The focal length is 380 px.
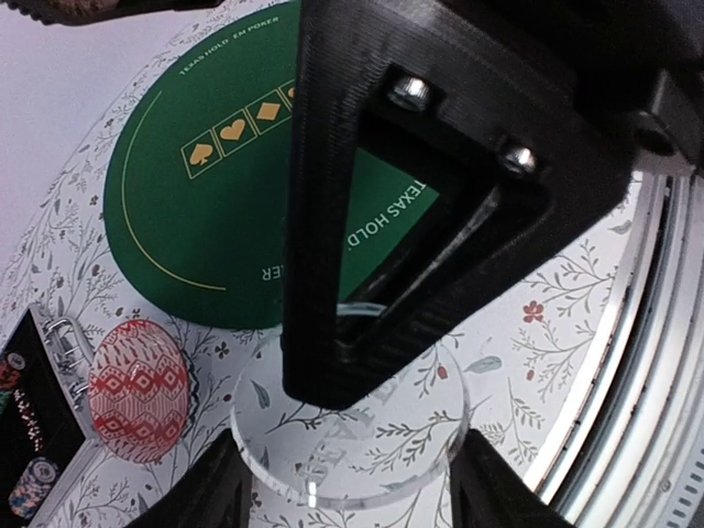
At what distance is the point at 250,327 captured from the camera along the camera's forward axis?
0.31 meters

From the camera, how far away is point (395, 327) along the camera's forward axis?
0.07 meters

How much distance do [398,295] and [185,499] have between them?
0.06 metres

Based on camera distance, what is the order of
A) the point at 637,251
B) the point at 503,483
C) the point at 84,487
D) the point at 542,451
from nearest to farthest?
the point at 503,483
the point at 542,451
the point at 637,251
the point at 84,487

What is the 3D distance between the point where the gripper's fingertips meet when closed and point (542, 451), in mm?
219

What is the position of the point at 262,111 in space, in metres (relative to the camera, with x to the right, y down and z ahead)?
(-0.098, -0.167, 0.394)

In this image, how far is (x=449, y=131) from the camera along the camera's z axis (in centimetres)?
6.2

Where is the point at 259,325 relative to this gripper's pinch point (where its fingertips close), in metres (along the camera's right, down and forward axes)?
(-0.077, 0.004, 0.214)

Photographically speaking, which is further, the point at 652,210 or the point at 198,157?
the point at 198,157

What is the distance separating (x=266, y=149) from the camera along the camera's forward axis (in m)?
0.37

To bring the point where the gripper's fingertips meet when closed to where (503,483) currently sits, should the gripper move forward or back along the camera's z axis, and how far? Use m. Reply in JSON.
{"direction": "back", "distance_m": 0.032}

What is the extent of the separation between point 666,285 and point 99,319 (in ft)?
1.85

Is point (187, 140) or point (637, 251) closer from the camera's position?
point (637, 251)

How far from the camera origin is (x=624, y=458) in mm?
210

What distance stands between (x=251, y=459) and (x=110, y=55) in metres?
0.63

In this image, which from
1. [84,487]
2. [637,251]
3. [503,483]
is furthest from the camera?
[84,487]

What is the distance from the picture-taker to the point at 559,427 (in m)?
0.23

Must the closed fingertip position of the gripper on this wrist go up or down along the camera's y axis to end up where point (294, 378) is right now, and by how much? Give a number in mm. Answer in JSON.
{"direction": "up", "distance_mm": 26}

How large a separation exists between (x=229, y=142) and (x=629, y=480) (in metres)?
0.50

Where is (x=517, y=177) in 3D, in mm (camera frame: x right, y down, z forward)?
(32, -16, 65)

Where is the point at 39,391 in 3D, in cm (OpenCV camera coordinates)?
(-36.5, 15.5, 31.8)

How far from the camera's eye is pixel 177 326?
1.067 feet

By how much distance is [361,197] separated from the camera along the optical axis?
12.99 inches

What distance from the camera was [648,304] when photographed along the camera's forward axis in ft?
0.82

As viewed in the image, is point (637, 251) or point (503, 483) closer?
point (503, 483)

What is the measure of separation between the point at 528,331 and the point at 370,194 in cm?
17.8

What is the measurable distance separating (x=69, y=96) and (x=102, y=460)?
19.72 inches
